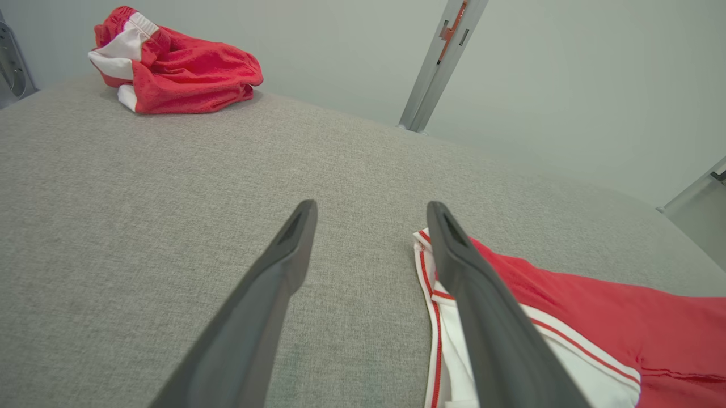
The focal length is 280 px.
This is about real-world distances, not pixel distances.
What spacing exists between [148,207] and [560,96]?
34.23 inches

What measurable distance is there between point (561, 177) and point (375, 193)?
399 millimetres

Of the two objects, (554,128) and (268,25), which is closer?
(268,25)

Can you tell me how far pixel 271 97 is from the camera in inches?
15.98

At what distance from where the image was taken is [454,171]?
0.369 metres

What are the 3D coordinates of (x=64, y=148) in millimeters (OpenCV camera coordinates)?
(-255, -39, 224)

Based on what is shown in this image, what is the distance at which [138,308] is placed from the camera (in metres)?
0.157

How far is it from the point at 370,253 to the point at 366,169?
0.114m

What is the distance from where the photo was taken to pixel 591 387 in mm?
180

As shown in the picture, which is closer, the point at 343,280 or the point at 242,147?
the point at 343,280

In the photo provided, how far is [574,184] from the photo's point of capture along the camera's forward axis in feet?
1.597

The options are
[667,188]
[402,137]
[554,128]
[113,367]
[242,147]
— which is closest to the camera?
[113,367]

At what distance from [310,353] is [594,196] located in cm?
54.7

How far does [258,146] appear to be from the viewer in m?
0.290

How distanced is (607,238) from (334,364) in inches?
15.82

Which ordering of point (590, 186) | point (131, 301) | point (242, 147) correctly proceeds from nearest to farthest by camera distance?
point (131, 301) → point (242, 147) → point (590, 186)

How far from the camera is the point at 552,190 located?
426 millimetres

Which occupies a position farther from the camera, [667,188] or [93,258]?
[667,188]

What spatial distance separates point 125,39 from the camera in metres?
0.256

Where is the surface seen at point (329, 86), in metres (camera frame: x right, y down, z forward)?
(-0.082, -0.269, 0.689)

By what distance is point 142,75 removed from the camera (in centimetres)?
26.3

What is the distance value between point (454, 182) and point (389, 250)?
15.5 cm

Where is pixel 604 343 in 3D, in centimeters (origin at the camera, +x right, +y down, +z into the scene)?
(19.1, 11.9, 20.8)
